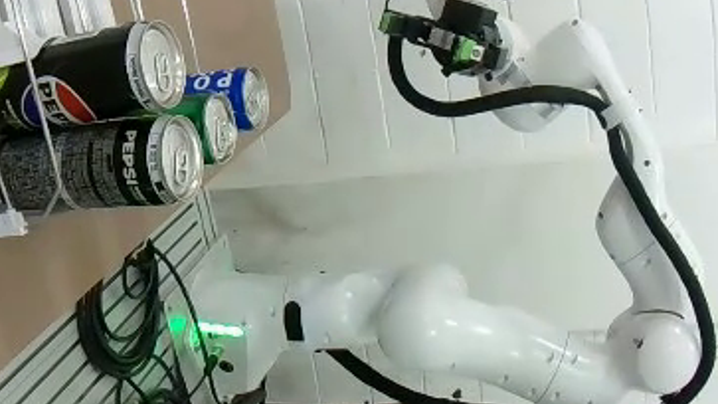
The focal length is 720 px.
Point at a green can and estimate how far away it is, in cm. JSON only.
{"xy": [210, 113], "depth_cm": 48.9}
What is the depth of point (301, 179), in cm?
211.7
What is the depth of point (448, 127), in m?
1.886
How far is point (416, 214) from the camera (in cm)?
201.3
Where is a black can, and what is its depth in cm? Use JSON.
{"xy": [127, 163], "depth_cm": 41.7}
